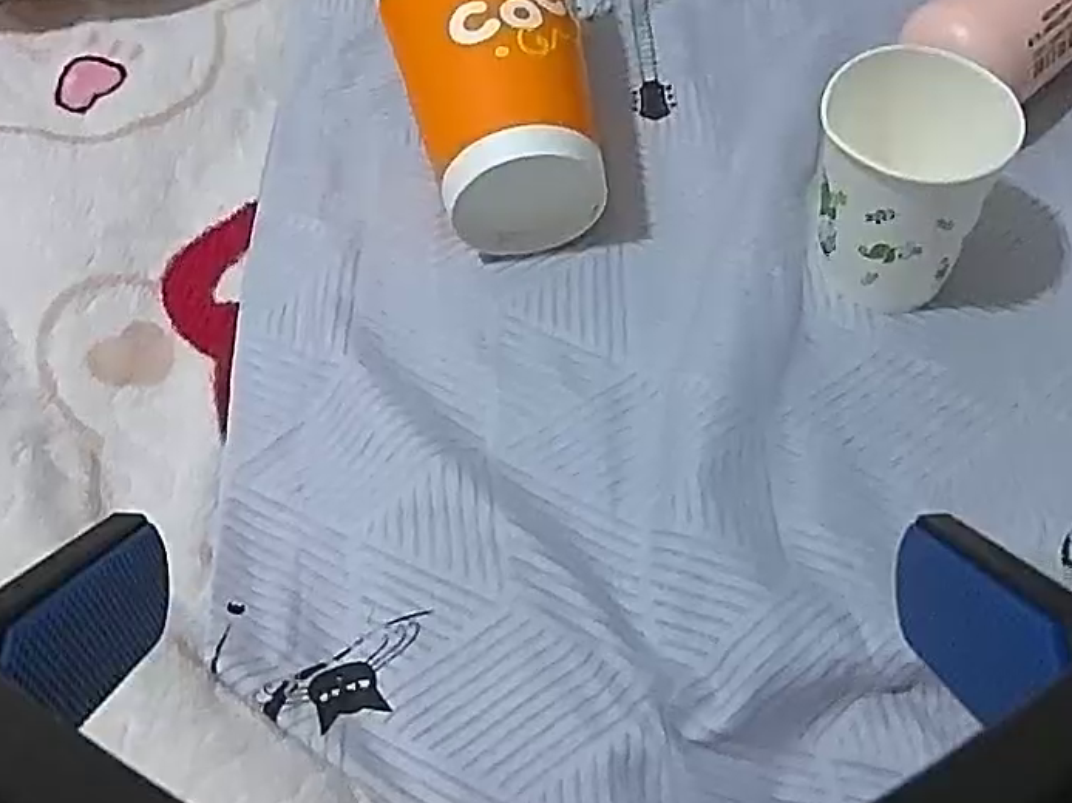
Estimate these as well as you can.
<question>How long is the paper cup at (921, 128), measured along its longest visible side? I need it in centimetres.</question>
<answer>roughly 9.7 centimetres</answer>
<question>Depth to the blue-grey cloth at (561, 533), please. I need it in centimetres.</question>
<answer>roughly 36.2 centimetres</answer>
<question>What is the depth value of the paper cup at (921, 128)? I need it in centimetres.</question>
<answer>roughly 39.7 centimetres</answer>
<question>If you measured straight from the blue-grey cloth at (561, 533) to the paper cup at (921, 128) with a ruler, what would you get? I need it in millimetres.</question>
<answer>roughly 191 millimetres</answer>
